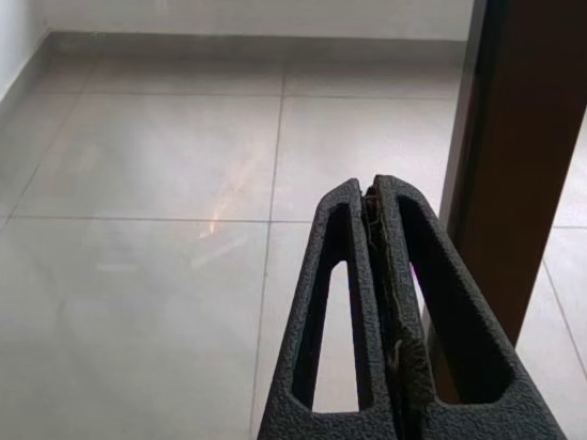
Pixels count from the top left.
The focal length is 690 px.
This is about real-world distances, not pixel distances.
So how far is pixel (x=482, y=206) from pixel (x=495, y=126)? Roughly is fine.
~84 mm.
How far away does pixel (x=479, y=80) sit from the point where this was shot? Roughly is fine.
~569 mm.
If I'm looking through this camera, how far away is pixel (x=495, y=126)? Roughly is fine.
~578 mm.
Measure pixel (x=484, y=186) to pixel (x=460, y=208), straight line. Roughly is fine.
~38 mm.
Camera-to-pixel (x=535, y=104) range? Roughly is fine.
~564 mm.
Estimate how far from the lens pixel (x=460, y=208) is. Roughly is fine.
~644 mm.
